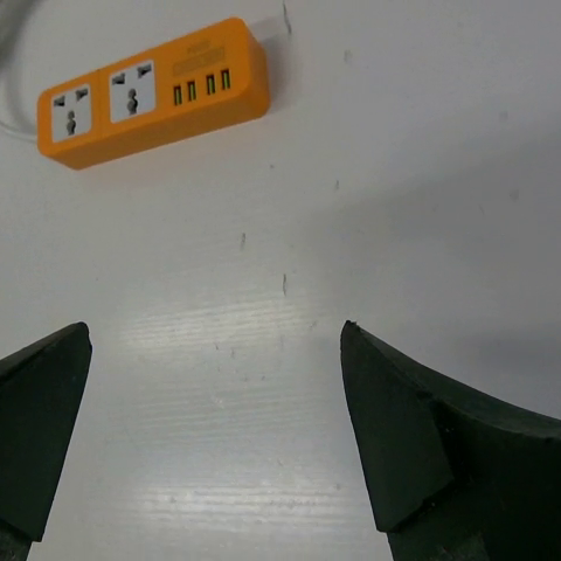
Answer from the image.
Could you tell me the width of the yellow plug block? Around 5.4cm
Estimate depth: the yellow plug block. Around 26.2cm
